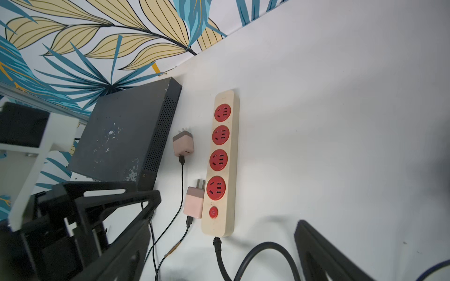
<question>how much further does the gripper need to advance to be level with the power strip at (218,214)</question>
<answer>Close to 11.0 cm.</answer>
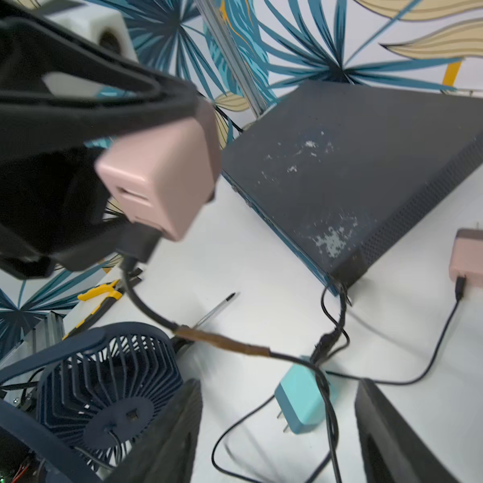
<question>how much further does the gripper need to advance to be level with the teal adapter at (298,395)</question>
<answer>Close to 9.5 cm.</answer>
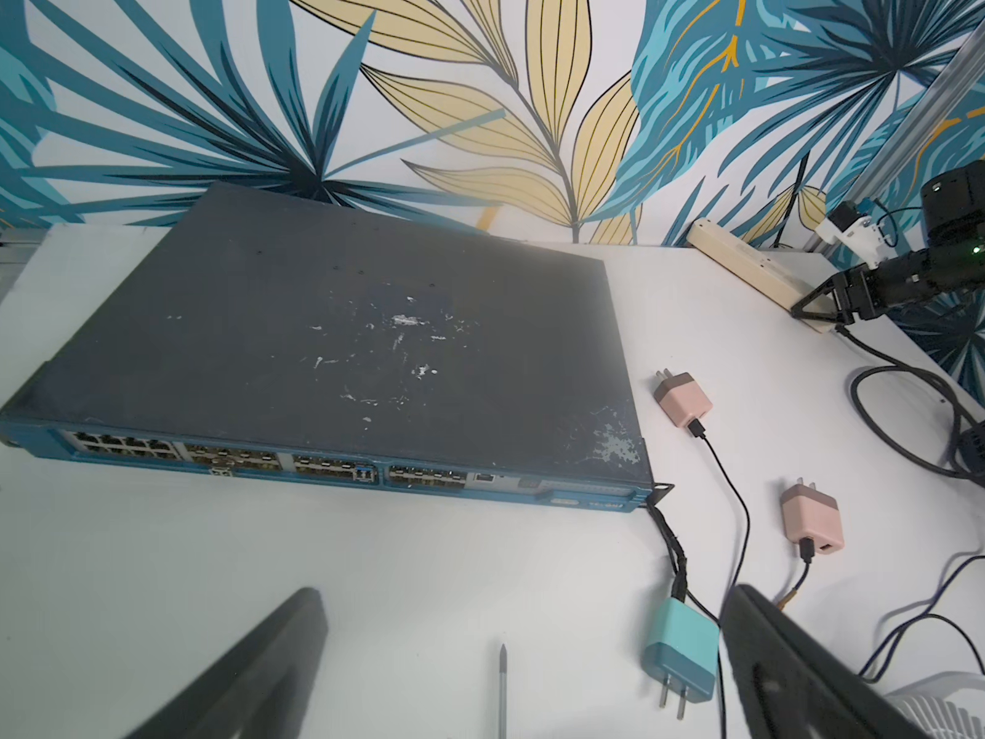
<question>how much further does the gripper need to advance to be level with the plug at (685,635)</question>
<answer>Close to 11.3 cm.</answer>
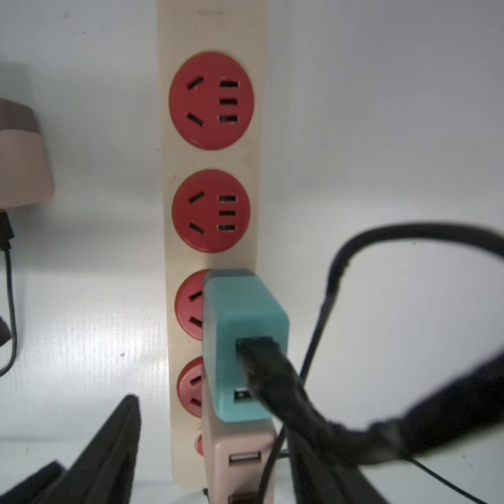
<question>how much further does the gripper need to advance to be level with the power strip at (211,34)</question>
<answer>Close to 8.1 cm.</answer>
